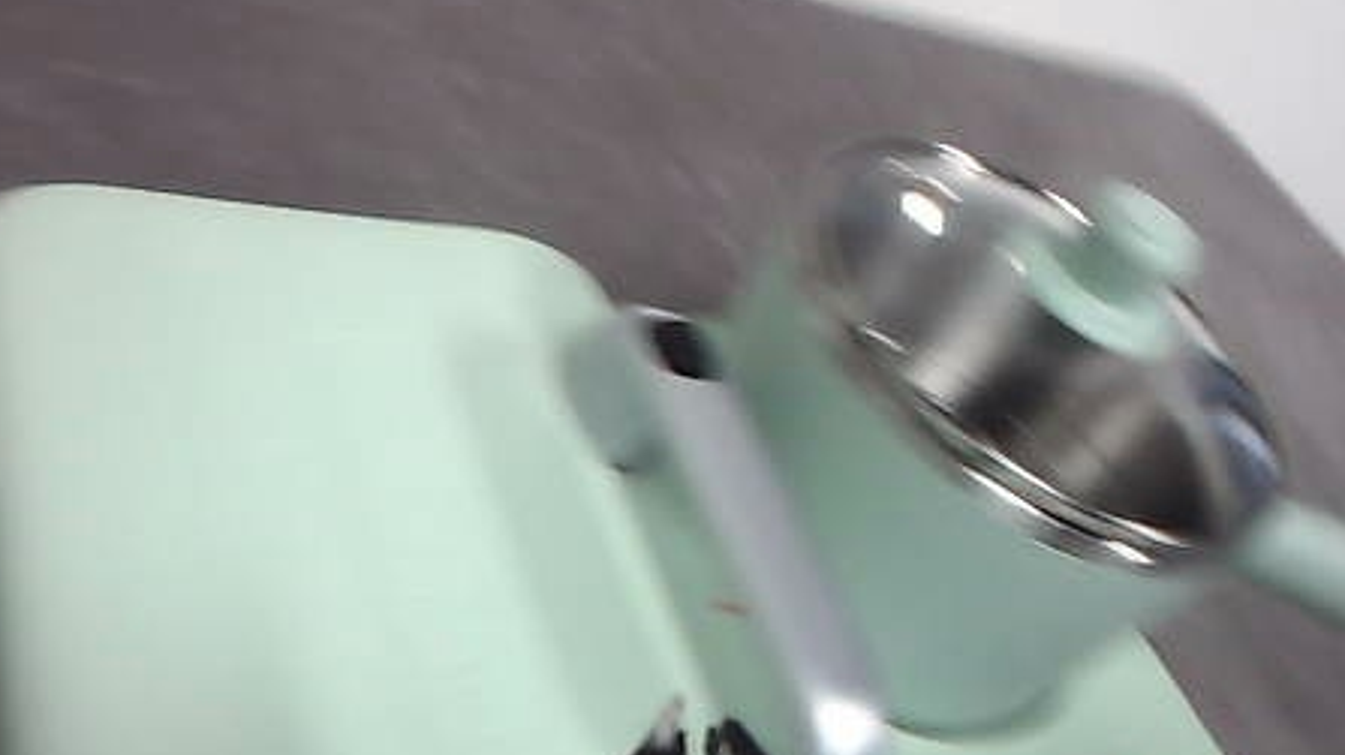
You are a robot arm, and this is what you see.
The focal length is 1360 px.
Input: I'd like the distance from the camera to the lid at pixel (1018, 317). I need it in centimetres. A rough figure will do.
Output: Depth: 37 cm.
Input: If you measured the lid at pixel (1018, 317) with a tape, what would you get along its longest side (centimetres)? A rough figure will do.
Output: Somewhere around 15 cm.
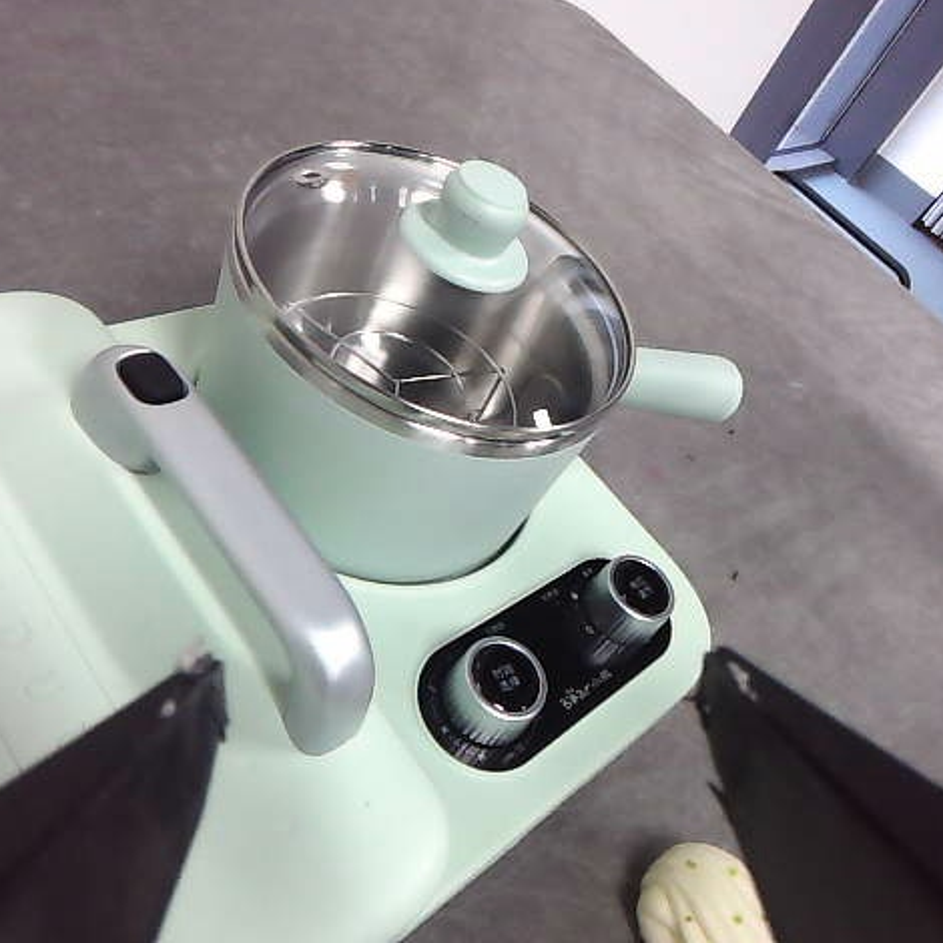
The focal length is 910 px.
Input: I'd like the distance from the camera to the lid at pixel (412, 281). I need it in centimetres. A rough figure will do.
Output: Depth: 33 cm.
